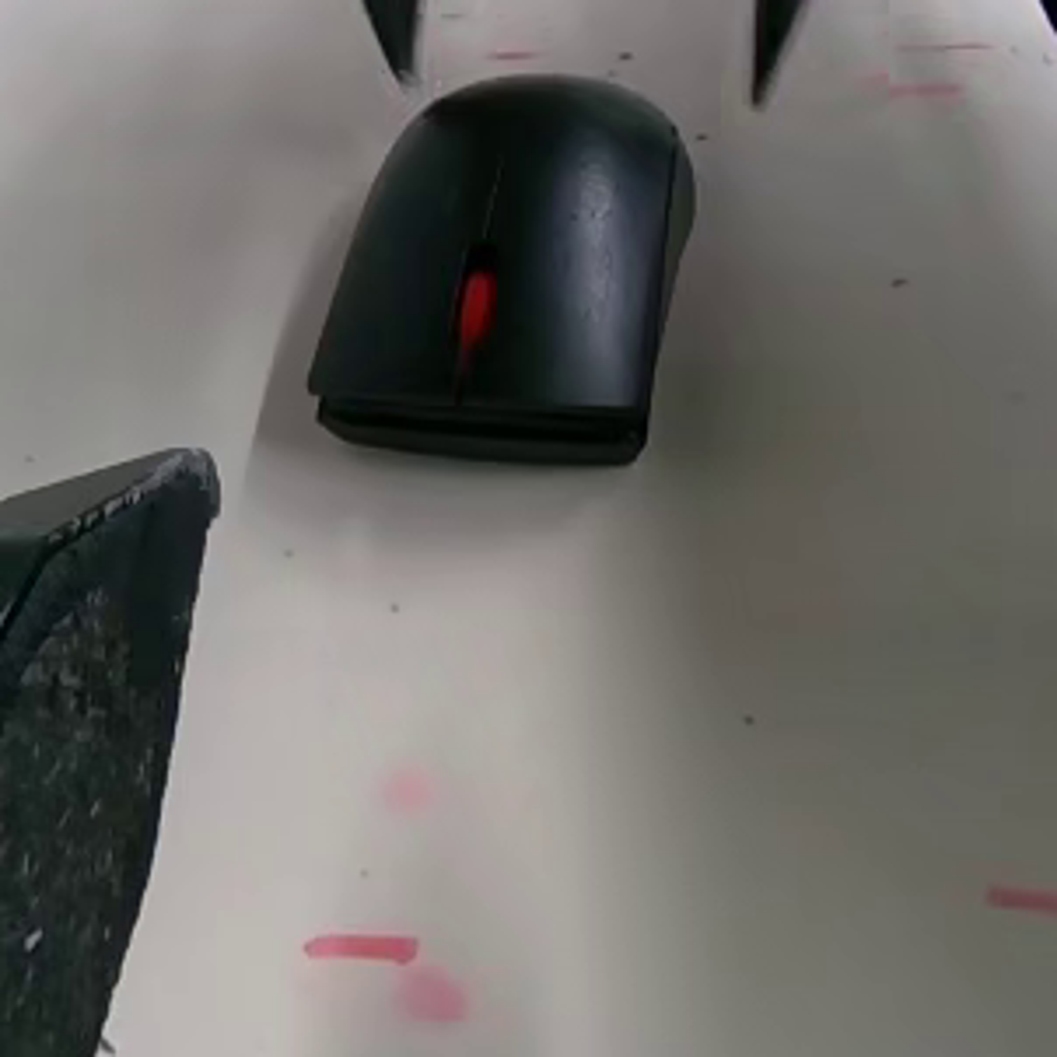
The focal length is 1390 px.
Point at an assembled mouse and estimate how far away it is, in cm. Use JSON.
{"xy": [502, 264], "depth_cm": 24.0}
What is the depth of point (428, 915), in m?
0.182
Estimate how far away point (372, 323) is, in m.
0.238
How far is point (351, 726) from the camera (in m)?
0.204
